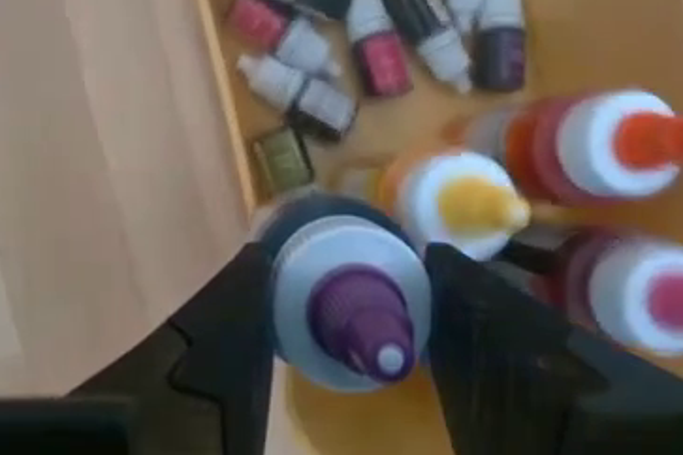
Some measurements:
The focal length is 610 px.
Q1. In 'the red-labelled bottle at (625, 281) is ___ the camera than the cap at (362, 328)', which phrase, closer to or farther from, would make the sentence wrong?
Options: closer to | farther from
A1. closer to

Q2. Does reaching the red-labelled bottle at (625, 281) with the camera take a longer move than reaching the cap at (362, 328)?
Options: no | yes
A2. yes

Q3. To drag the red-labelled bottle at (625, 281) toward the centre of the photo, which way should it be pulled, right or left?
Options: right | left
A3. left

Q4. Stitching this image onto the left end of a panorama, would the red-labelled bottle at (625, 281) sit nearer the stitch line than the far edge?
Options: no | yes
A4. yes

